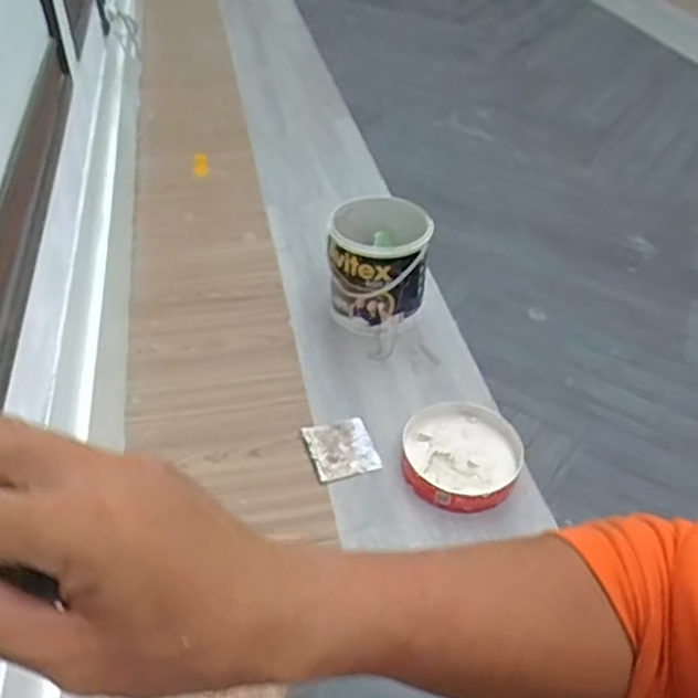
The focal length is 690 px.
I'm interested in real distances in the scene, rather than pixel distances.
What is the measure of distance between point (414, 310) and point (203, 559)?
104.6cm

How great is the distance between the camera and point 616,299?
4.471 feet

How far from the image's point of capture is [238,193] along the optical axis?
64.80 inches

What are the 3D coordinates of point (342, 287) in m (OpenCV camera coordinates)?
(-0.011, -0.110, 1.239)

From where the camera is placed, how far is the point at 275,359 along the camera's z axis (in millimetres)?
1226

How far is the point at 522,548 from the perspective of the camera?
1.126 feet

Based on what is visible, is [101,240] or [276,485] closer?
[276,485]

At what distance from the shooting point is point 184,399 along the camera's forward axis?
1135 millimetres

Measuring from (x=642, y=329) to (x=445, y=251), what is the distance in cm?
41.6

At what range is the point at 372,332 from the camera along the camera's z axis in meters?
1.252

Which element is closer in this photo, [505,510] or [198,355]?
[505,510]

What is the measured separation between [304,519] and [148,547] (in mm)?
756

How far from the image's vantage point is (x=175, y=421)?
1093mm

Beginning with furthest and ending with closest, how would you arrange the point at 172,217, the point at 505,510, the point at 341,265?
the point at 172,217 → the point at 341,265 → the point at 505,510

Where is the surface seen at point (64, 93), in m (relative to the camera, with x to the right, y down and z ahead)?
(-0.427, -0.384, 1.039)

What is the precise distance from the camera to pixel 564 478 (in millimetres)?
1027

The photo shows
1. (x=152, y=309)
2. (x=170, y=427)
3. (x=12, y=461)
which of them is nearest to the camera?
(x=12, y=461)

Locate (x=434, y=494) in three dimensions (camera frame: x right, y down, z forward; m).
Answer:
(0.119, 0.203, 0.965)

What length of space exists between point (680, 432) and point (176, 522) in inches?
40.83

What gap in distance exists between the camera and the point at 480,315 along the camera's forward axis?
1.343 meters

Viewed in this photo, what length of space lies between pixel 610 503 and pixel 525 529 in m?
0.138

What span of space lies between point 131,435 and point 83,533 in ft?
2.843

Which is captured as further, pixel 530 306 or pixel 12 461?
pixel 530 306
